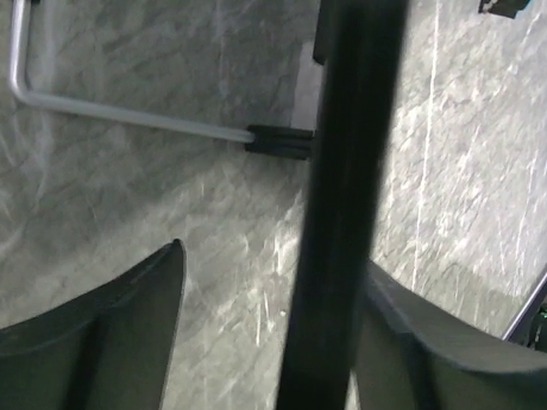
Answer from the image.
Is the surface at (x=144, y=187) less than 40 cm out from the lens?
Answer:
yes
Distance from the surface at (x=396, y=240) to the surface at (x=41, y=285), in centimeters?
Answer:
23.6 cm
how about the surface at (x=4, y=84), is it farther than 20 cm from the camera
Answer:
no
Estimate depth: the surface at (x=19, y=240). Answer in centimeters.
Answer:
16.3 cm
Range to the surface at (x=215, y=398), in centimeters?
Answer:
23.9 cm
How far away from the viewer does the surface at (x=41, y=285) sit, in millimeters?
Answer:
170 mm
